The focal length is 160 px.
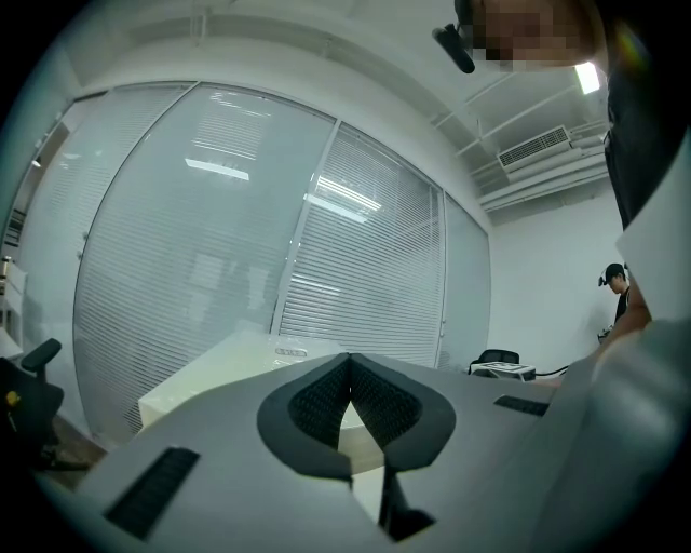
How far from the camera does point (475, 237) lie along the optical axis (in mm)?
1421

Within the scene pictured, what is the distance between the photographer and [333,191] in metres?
0.772

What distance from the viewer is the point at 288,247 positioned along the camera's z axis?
0.656m

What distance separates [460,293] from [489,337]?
2.790 ft

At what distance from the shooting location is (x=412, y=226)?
3.275 ft

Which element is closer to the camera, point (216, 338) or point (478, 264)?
point (216, 338)

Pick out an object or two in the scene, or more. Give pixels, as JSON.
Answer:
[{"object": "board", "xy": [227, 367]}]

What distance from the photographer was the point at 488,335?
138.4 cm

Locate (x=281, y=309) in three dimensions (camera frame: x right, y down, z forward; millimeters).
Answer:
(-259, 132, 610)

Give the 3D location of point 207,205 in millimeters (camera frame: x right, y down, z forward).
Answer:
(-566, -287, 513)

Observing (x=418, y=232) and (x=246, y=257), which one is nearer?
(x=246, y=257)

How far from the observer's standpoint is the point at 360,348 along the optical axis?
2.444ft

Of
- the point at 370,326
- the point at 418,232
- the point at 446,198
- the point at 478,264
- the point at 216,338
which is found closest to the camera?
the point at 216,338

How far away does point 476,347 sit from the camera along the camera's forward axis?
4.077 ft

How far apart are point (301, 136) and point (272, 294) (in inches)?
33.48

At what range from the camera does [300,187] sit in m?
0.698

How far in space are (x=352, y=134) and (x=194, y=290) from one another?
1228 millimetres

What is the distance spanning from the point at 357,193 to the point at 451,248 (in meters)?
0.873
